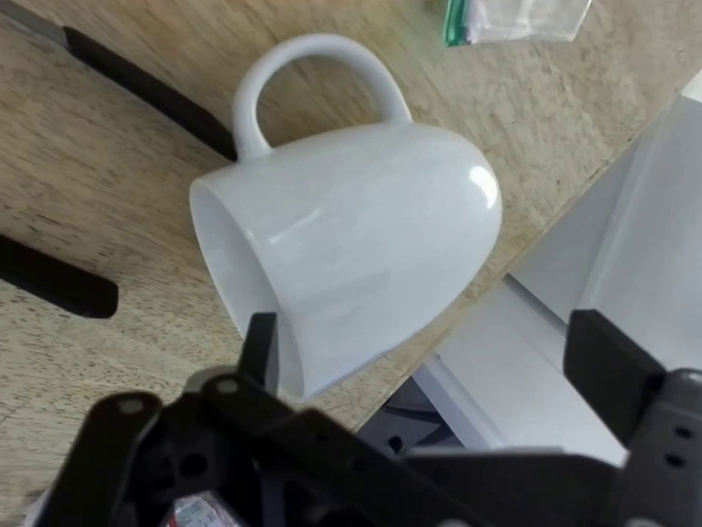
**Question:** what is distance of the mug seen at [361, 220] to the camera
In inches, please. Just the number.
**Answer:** 6.9

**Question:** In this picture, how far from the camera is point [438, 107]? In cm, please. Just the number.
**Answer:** 26.2

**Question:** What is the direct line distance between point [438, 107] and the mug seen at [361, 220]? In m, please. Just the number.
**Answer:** 0.112

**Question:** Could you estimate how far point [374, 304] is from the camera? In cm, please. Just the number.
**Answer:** 18.1

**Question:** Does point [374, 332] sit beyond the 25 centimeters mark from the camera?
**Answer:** No.

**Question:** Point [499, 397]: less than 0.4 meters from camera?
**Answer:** No.

